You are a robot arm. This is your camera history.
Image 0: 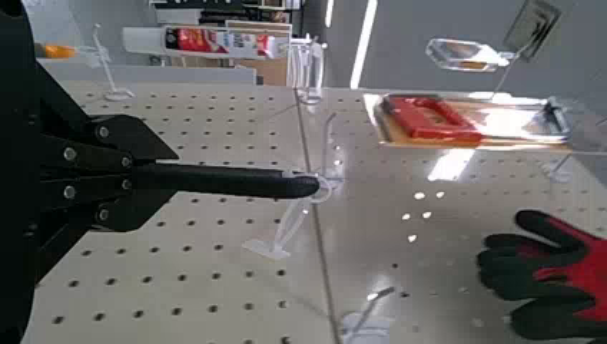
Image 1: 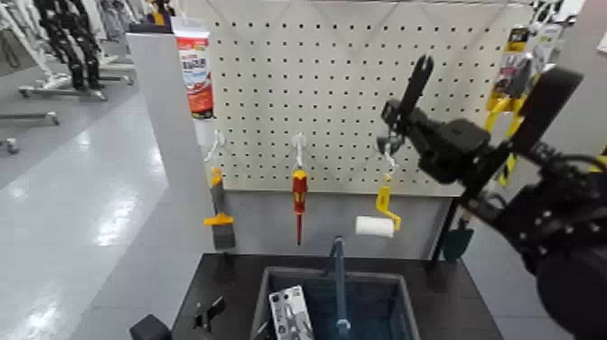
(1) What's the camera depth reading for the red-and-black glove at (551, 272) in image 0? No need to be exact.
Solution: Close to 22cm.
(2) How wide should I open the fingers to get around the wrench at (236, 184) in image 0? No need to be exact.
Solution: Just about 1cm.
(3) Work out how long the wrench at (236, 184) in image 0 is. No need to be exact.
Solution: Maybe 7cm.
